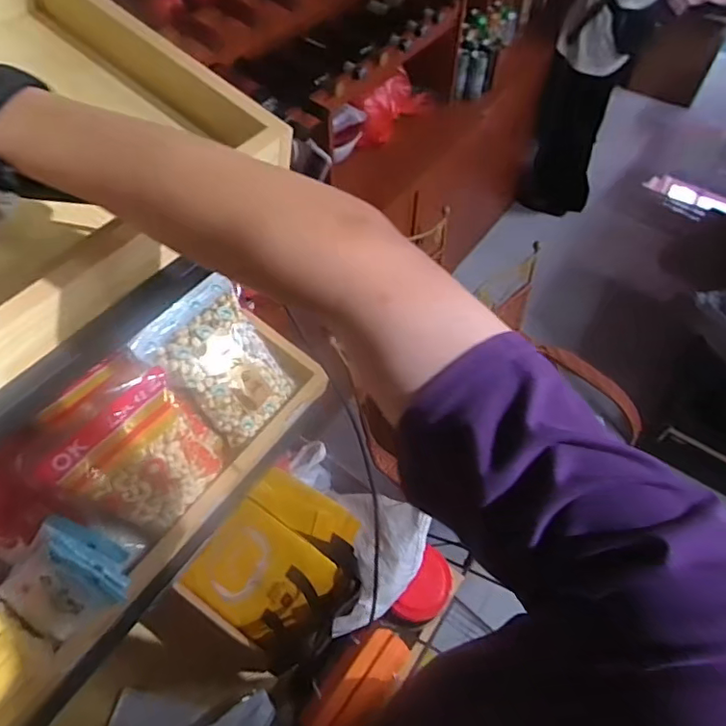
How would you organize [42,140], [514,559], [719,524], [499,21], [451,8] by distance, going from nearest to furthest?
[719,524], [514,559], [42,140], [451,8], [499,21]

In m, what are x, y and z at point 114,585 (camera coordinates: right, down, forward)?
(-0.261, 0.233, 0.564)

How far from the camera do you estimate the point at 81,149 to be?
29.4 cm

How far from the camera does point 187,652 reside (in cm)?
93.5

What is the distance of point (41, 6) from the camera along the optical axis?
0.535 m

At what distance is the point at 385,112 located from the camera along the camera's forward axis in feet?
5.351

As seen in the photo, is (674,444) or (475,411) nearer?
(475,411)

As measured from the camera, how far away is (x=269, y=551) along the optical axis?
83.6cm

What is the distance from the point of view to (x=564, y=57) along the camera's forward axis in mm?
2237

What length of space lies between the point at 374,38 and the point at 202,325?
1.052 meters

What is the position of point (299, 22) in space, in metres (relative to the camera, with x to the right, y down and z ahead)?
(-0.151, -0.813, 1.285)

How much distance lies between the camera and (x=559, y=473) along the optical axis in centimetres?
24.3

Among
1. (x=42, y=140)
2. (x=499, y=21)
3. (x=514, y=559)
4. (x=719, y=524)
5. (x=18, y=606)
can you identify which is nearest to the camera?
(x=719, y=524)

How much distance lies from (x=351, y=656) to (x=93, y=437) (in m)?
0.561

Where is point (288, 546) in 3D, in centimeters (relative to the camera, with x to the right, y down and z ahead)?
(-11.4, 28.0, 82.3)

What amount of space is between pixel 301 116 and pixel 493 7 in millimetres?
1294

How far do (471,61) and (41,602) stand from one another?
1.881m

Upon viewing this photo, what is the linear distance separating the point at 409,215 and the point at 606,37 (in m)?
1.241

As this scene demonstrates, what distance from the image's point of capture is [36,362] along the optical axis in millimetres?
380

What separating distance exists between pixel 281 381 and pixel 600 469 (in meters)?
0.542

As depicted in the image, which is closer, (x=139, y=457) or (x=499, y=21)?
(x=139, y=457)

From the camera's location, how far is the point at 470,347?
10.70 inches

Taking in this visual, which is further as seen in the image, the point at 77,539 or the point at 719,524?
the point at 77,539
